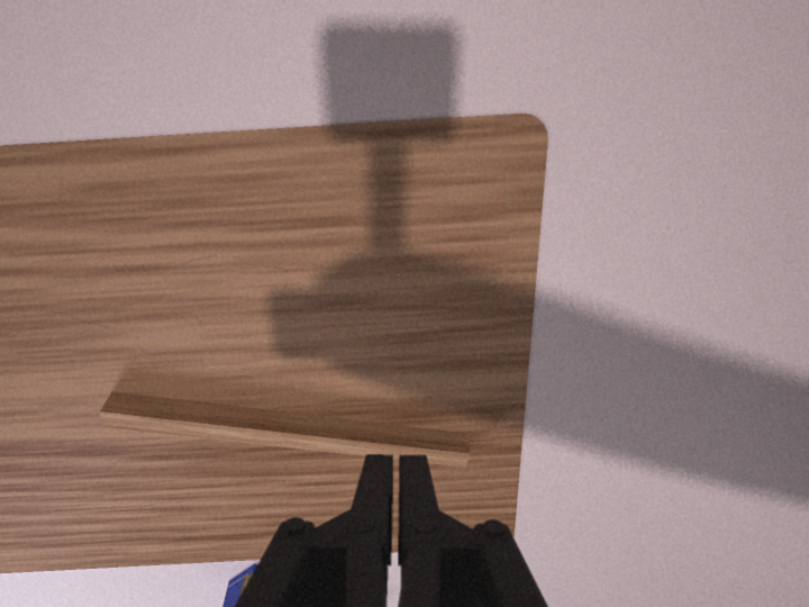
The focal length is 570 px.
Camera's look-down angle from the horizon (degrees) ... 56 deg
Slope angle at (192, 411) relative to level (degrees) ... 90 deg
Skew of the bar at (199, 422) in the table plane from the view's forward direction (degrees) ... 77 deg
